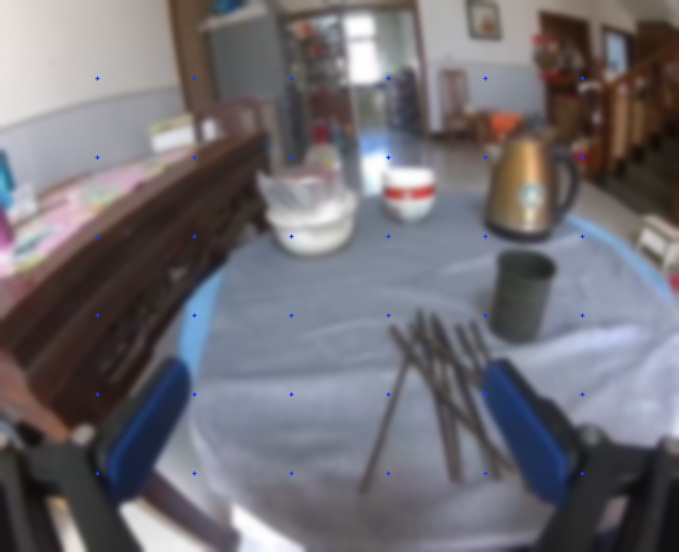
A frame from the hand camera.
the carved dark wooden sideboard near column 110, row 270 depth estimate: 388 millimeters
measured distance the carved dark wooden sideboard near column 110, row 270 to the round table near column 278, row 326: 254 millimeters
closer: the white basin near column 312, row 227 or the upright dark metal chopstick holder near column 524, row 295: The upright dark metal chopstick holder
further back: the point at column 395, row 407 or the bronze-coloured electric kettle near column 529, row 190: The bronze-coloured electric kettle near column 529, row 190
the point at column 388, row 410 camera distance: 346 millimeters
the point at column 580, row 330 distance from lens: 386 millimeters
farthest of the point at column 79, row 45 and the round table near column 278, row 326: The point at column 79, row 45
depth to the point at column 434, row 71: 3770 millimeters
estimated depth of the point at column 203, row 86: 2374 millimeters
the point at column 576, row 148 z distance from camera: 2556 millimeters
